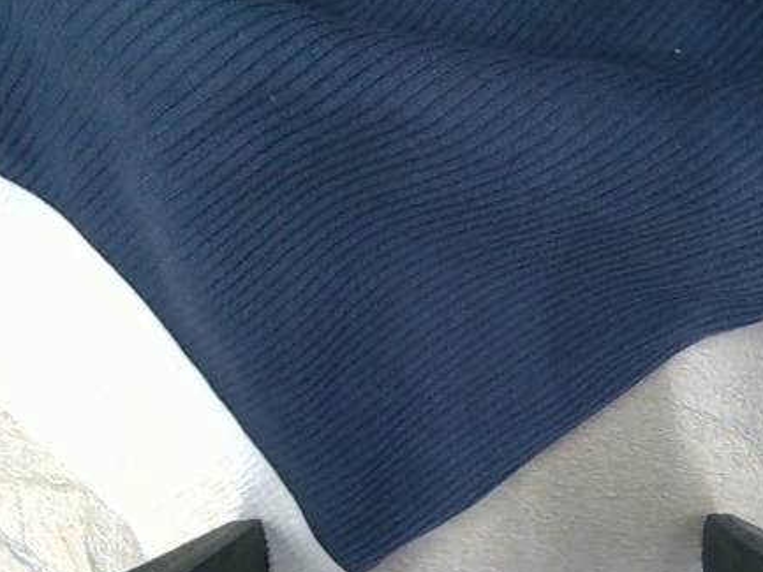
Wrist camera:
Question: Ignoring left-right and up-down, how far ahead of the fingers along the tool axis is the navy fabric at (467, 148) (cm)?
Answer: Roughly 2.2 cm

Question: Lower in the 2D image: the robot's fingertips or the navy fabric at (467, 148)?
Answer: The robot's fingertips

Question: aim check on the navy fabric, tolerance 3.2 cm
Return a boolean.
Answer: False

